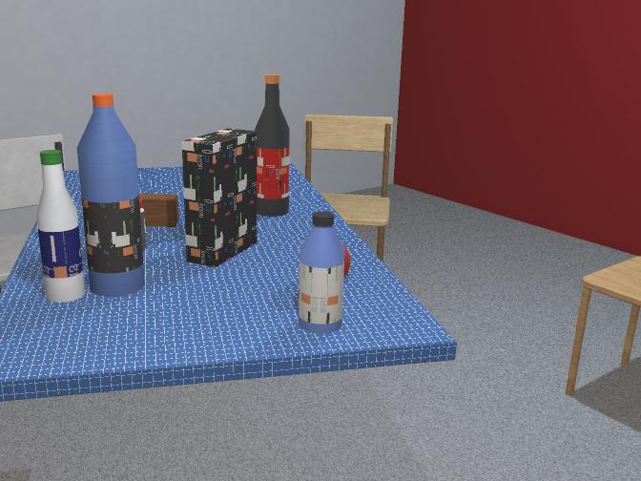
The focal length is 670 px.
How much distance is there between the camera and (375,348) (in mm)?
923

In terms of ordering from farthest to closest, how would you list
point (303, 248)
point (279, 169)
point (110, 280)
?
point (279, 169)
point (110, 280)
point (303, 248)

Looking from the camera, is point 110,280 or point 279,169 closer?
point 110,280

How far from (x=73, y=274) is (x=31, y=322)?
10.1 centimetres

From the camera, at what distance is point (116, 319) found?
0.98 meters

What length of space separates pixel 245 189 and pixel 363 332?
406 millimetres

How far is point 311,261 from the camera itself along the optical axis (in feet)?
3.04

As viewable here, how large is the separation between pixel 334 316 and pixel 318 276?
68 millimetres

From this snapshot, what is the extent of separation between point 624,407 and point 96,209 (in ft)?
7.03

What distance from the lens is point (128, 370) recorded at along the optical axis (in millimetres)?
845

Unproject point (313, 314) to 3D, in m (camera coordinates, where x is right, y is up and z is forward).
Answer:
(-0.010, -0.104, 0.949)

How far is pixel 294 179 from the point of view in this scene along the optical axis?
179.8 cm

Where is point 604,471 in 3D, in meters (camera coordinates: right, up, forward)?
(0.872, -0.712, 2.125)

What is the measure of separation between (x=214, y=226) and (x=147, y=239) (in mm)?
226

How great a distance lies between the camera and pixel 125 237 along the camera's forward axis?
1032 millimetres

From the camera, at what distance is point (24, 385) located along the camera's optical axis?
0.82m

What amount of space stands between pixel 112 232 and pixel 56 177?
11.4 cm

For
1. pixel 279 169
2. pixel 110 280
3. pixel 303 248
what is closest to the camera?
pixel 303 248

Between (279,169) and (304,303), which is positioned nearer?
(304,303)

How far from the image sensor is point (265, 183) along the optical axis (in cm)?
145.8

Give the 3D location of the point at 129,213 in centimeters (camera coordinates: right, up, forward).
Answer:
(-29.5, 4.2, 102.6)

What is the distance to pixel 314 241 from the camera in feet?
3.04
